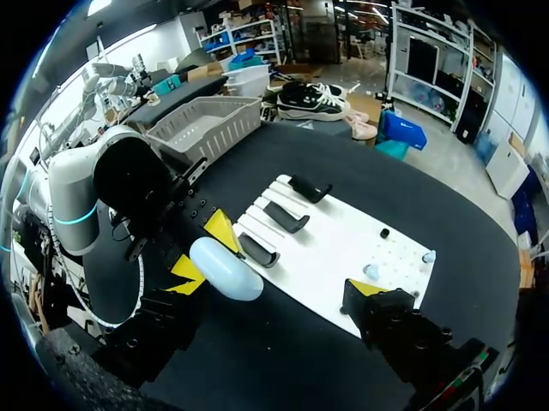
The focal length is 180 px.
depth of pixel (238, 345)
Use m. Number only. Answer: 0.187
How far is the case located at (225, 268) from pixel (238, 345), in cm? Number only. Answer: 16.6
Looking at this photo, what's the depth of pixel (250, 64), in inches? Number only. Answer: 71.3
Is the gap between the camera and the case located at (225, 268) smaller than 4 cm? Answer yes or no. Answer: No.
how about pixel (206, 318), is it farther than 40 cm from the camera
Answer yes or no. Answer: No.
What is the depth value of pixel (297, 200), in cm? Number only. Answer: 28.4
